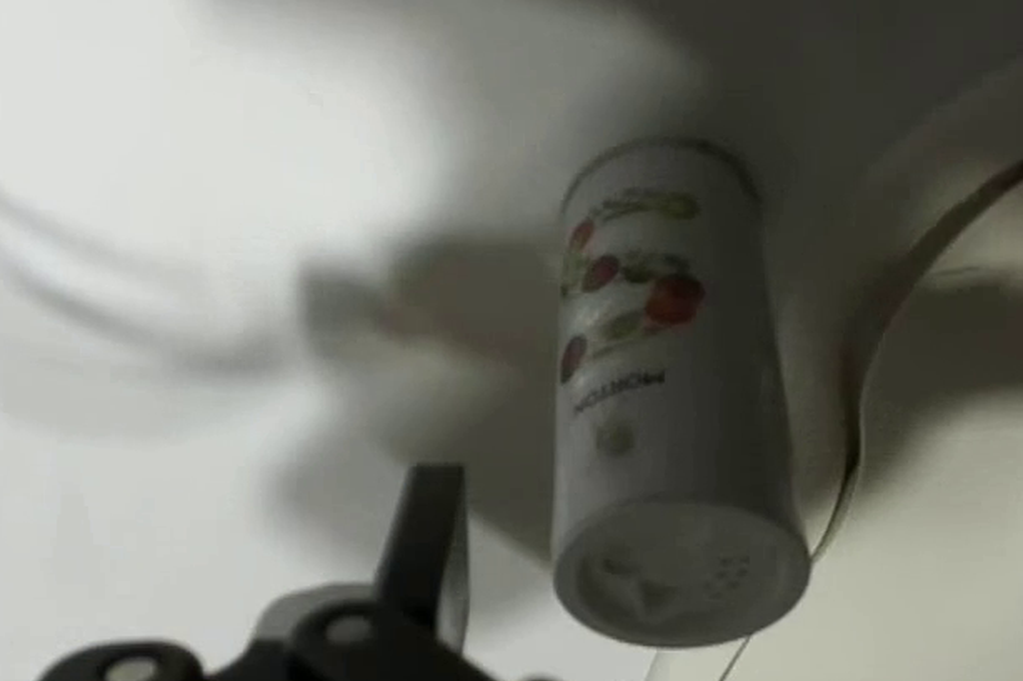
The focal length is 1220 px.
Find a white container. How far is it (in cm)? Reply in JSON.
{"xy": [677, 526], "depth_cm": 18.0}
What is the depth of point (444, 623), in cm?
13.4
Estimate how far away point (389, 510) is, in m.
0.32
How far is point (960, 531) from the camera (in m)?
0.32
